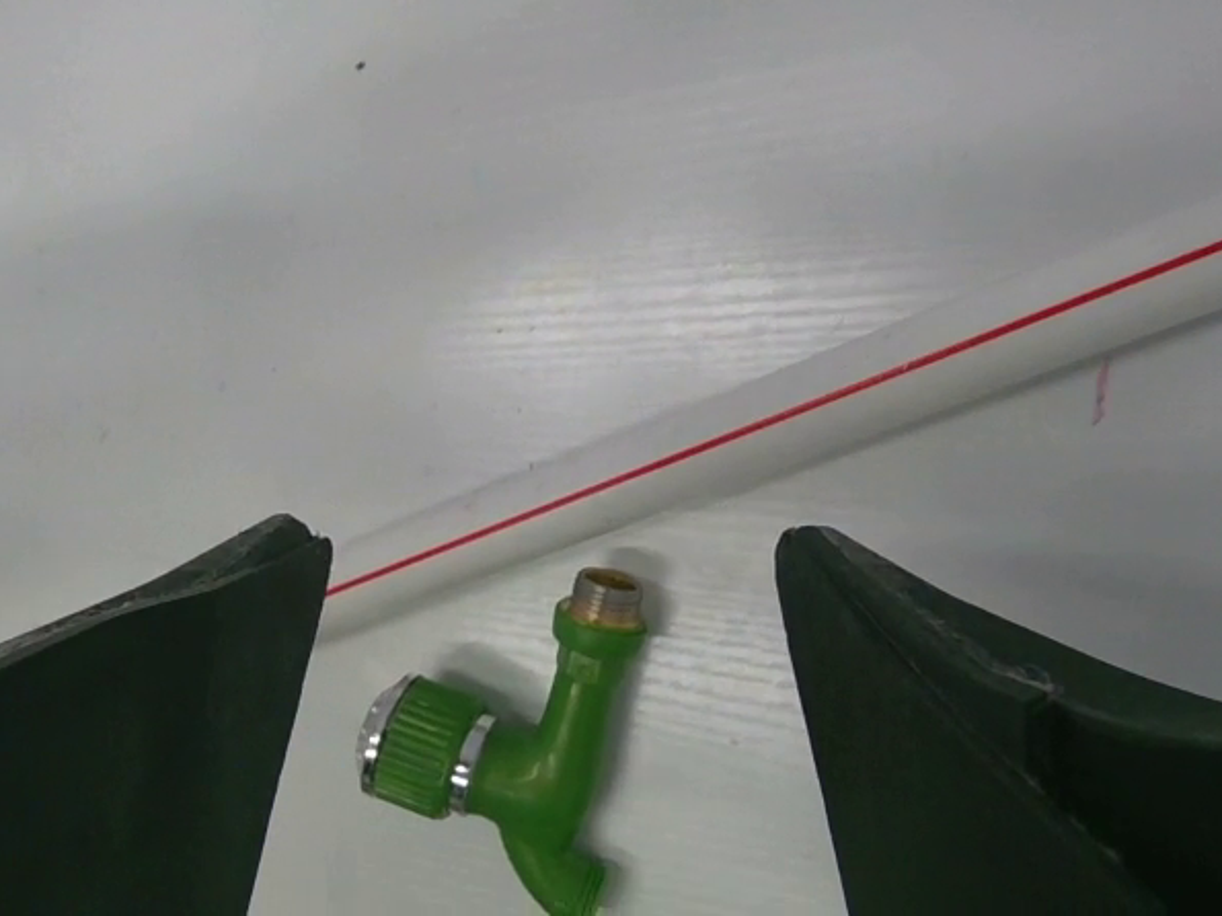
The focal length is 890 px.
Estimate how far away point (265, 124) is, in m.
0.320
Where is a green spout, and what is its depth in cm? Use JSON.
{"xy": [452, 760], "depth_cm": 26.0}
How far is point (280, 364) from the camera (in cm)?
31.9
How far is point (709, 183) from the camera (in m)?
0.261
